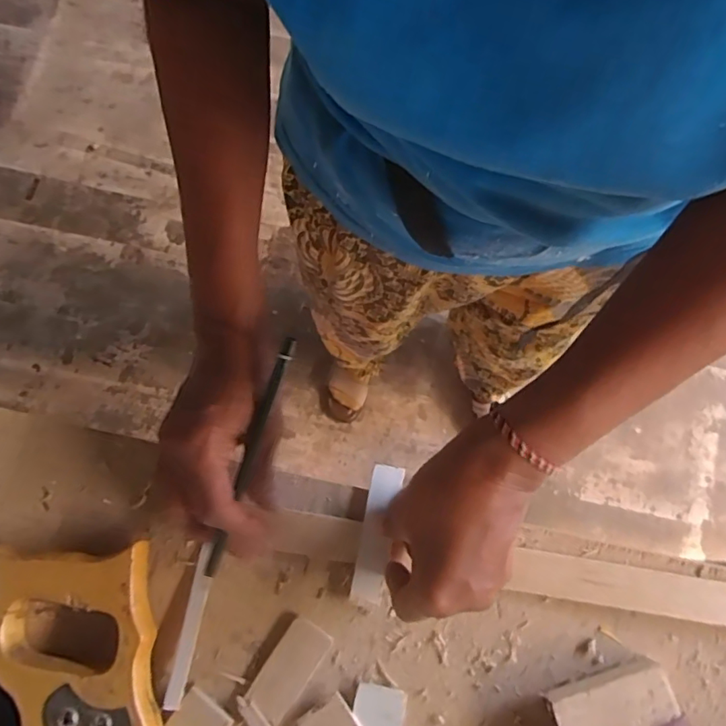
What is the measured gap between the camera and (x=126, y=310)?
4.032 ft

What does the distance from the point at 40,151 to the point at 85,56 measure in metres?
0.283

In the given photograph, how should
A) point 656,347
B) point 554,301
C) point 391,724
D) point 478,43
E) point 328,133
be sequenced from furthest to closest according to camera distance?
point 554,301, point 328,133, point 391,724, point 656,347, point 478,43

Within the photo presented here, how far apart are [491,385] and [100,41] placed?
53.28 inches

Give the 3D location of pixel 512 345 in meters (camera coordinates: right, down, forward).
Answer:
(0.208, -0.024, 0.737)

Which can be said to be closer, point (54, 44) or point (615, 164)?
point (615, 164)

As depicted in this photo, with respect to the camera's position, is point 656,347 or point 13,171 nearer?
point 656,347

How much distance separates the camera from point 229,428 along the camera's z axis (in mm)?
288

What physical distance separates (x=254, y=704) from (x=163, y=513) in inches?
4.93

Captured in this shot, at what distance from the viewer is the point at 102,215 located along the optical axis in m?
1.293

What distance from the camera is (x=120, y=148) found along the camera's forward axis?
1331 mm

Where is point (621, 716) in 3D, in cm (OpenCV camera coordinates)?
(14.6, 19.9, 29.7)

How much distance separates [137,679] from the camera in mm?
293

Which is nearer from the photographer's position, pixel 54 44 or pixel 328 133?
pixel 328 133

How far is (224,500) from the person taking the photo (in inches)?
11.18

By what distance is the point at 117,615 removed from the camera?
0.302 meters

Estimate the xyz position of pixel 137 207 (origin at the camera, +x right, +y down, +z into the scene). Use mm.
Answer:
(-551, -378, 1287)

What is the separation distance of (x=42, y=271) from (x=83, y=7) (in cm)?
74.9

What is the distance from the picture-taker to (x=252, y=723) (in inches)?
12.10

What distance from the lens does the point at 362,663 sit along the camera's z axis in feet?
1.050

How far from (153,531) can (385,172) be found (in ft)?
0.897

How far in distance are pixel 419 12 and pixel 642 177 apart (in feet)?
0.342

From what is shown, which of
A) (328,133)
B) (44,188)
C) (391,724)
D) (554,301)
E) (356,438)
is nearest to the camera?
(391,724)
